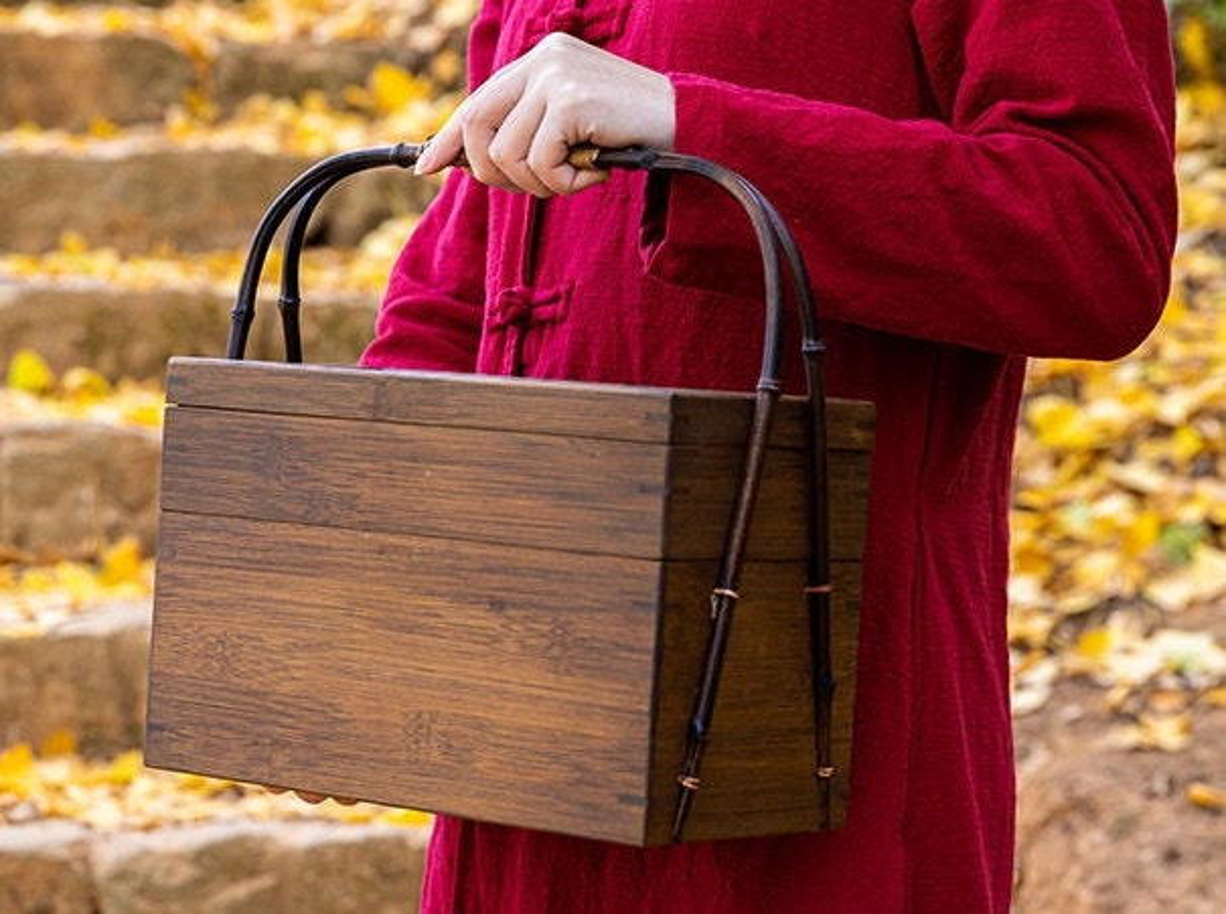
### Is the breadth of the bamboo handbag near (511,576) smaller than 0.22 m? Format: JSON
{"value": false}

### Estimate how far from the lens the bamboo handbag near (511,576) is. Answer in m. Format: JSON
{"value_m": 1.61}

